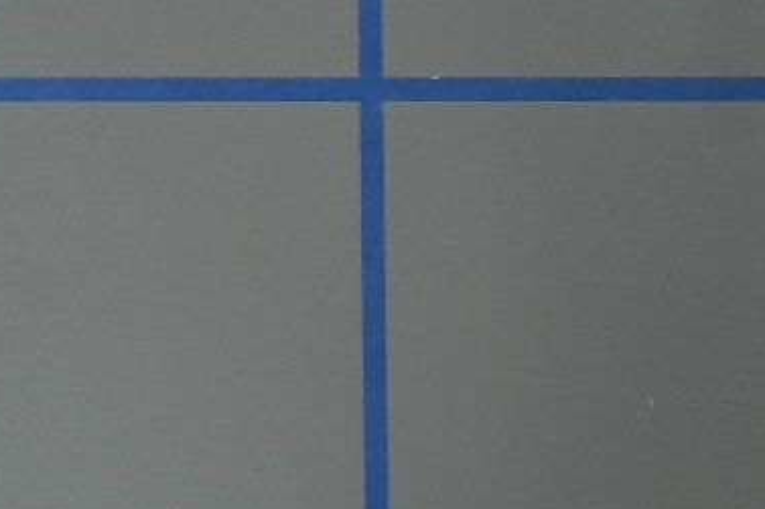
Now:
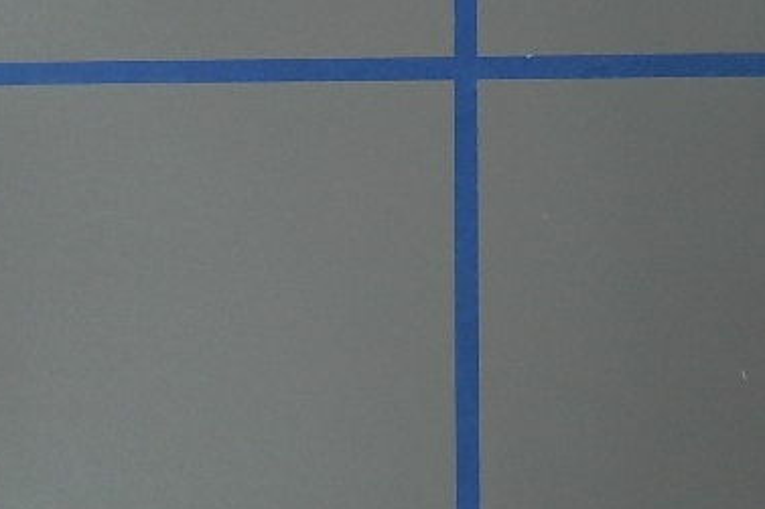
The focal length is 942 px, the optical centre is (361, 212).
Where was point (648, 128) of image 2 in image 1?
[555, 151]
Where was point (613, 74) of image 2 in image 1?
[520, 95]
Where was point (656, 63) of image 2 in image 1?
[563, 85]
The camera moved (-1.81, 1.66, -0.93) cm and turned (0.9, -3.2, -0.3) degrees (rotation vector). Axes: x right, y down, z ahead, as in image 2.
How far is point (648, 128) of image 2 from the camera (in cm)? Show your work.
Match in image 1: (555, 151)
Lens distortion: small
Without the rotation = (555, 151) rotated by (-0.9, 3.2, 0.3) degrees = (611, 166)
Disparity in y = 166 - 128 = 38 px
Pixels from centre = 166 - 212 = -46 px
Depth = (focal length * move down - pixels from centre * move ahead) / disparity = (942 * 1.66 - (-46) * (-0.93)) / 38 = (1563.72 - 42.78) / 38 = 1520.94 / 38 = 40.0 cm
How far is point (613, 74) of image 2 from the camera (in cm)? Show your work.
Match in image 1: (520, 95)
Lens distortion: small
Without the rotation = (520, 95) rotated by (-0.9, 3.2, 0.3) degrees = (575, 110)
Disparity in x = 575 - 613 = -38 px
Pixels from centre = 575 - 361 = 214 px
Depth = (focal length * move right - pixels from centre * move ahead) / disparity = (942 * (-1.81) - 214 * (-0.93)) / (-38) = (-1705.02 - (-199.02)) / (-38) = -1506 / (-38) = 39.6 cm
